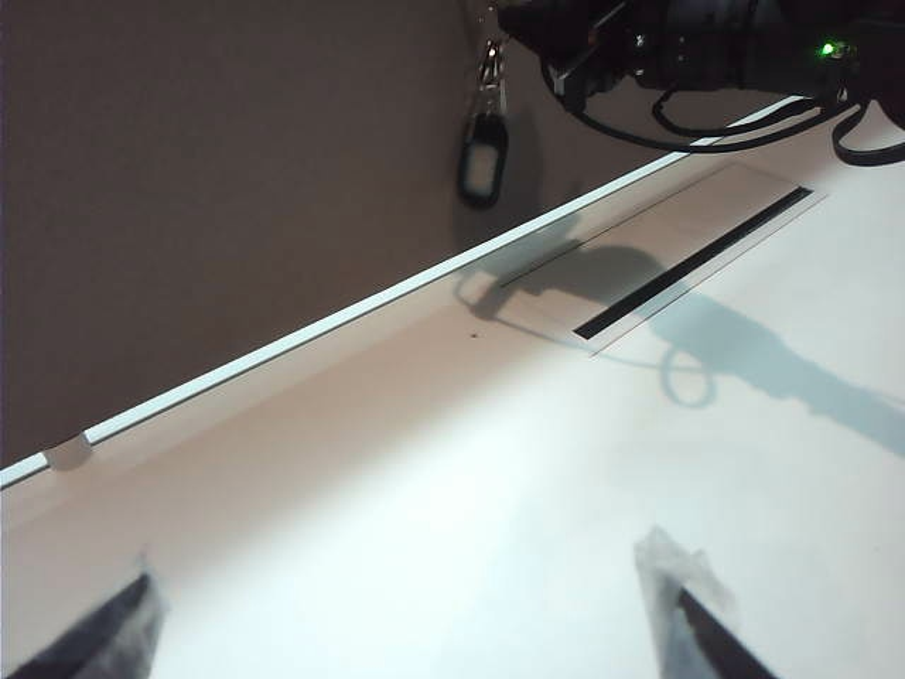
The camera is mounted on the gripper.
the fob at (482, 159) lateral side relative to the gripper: right
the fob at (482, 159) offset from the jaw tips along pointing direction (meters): 0.43
